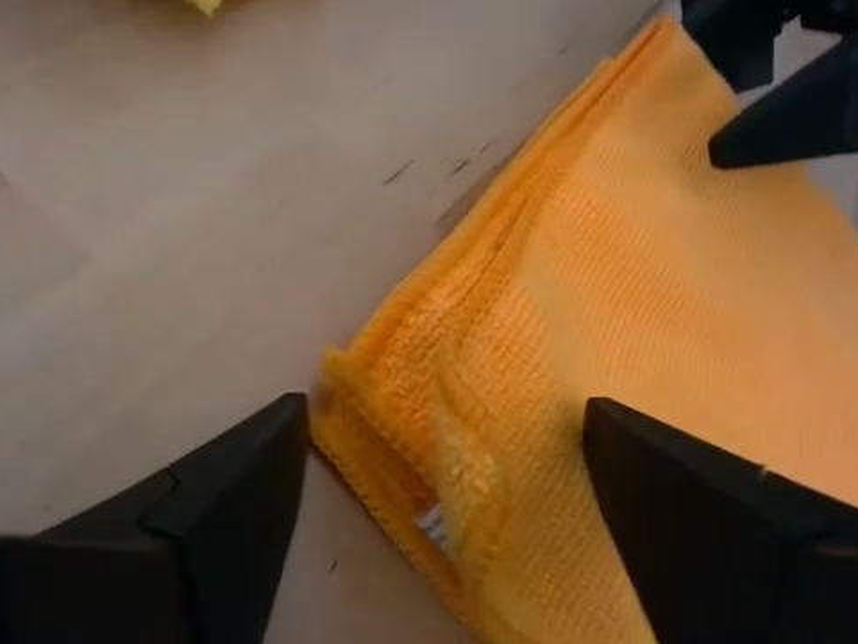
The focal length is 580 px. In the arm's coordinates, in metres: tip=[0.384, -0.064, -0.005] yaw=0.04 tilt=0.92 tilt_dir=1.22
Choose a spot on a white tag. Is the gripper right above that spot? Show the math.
White tag: pixel (429, 521)
Going straight down, the gripper lands at: (454, 429)
Offset right in the image ≈ -0.002 m
Offset up in the image ≈ -0.016 m
Image right, in the arm's axes = (cos(yaw), sin(yaw)) = (cos(0.04), sin(0.04)) = (0.999, 0.040)
Image up, in the arm's axes = (-sin(yaw), cos(yaw)) = (-0.040, 0.999)
Move = offset right × image right + offset up × image up = -0.002 × (0.999, 0.040) + (-0.016) × (-0.040, 0.999) = (-0.001, -0.016) m
New position = tip + move = (0.384, -0.064) + (-0.001, -0.016) = (0.383, -0.080) m
Length of the move = √((-0.001)² + (-0.016)²) = 0.016 m
Lined up (within 0.02 m)? 0.016 < 0.02, so yes
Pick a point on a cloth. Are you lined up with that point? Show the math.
Cloth: pixel (660, 283)
Going straight down, the gripper lands at: (454, 429)
Offset right in the image ≈ 0.062 m
Offset up in the image ≈ 0.048 m
Image right, in the arm's axes = (cos(yaw), sin(yaw)) = (cos(0.04), sin(0.04)) = (0.999, 0.040)
Image up, in the arm's axes = (-sin(yaw), cos(yaw)) = (-0.040, 0.999)
Move = offset right × image right + offset up × image up = 0.062 × (0.999, 0.040) + 0.048 × (-0.040, 0.999) = (0.060, 0.050) m
New position = tip + move = (0.384, -0.064) + (0.060, 0.050) = (0.444, -0.014) m
Length of the move = √(0.060² + 0.050²) = 0.078 m
Lined up (within 0.02 m)? 0.078 ≥ 0.02, so no
